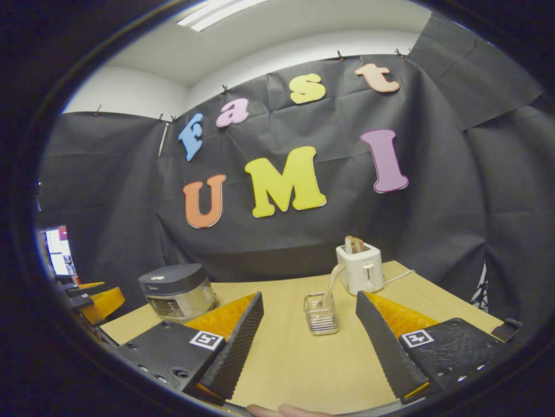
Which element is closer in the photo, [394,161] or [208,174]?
[394,161]

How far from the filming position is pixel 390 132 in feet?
2.32

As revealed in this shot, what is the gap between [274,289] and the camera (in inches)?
29.28

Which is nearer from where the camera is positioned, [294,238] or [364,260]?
[364,260]

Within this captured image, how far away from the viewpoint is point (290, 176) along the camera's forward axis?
855 mm

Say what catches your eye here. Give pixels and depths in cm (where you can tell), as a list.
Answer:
- white toaster (361,267): 51.3 cm
- rice cooker (177,291): 46.2 cm
- wire chopstick holder (321,313)
- upright wooden spoon (334,274)

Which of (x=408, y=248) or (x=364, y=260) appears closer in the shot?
(x=364, y=260)

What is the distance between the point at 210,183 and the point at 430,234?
44.92 inches

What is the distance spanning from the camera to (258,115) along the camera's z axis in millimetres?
937

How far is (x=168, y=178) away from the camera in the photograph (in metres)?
1.11

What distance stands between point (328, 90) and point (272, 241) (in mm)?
933

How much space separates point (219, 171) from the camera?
99.6 centimetres

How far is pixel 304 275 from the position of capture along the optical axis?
825 mm

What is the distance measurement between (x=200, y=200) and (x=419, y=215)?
1109 millimetres

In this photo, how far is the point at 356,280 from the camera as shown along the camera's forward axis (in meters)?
0.52

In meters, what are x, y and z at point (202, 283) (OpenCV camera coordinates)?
(-0.262, 0.272, 0.558)

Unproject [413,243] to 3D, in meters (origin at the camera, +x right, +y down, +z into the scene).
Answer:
(0.608, 0.167, 0.689)

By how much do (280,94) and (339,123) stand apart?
39.6 cm
